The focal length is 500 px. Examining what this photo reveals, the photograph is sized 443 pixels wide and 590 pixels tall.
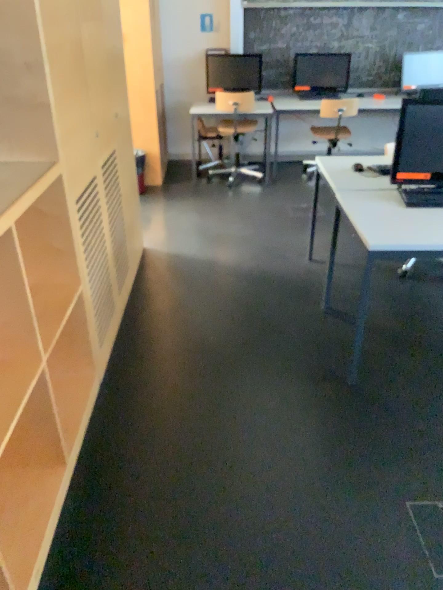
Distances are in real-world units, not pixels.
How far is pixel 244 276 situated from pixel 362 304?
128cm

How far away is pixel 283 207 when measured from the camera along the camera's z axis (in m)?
4.61

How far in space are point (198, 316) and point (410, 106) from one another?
156 centimetres

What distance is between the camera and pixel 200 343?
2686 millimetres

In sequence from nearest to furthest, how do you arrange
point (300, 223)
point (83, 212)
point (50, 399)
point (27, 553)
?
1. point (27, 553)
2. point (50, 399)
3. point (83, 212)
4. point (300, 223)

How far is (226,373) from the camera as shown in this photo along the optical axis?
8.05ft

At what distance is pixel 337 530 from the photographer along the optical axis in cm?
170

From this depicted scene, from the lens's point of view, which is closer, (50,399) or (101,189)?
(50,399)

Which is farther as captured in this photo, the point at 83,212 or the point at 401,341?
the point at 401,341

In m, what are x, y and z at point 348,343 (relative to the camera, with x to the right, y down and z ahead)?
(0.69, 0.30, 2.69)

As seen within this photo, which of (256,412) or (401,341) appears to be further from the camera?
(401,341)

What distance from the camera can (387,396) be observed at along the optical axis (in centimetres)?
229

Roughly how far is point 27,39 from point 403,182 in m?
1.72

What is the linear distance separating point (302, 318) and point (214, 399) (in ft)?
2.82

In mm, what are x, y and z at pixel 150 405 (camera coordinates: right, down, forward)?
(-318, 528, 2248)

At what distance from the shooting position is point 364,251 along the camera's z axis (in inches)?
80.8

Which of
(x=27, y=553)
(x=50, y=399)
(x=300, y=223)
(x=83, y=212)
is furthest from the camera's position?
(x=300, y=223)

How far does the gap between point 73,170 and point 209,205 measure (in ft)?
8.74

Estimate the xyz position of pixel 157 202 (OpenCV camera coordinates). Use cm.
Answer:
(-60, -81, 473)

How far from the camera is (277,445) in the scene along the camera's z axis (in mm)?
2037

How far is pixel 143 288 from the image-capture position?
3.23 meters

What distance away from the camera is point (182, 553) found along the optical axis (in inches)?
63.9

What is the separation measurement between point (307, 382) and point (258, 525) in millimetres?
817
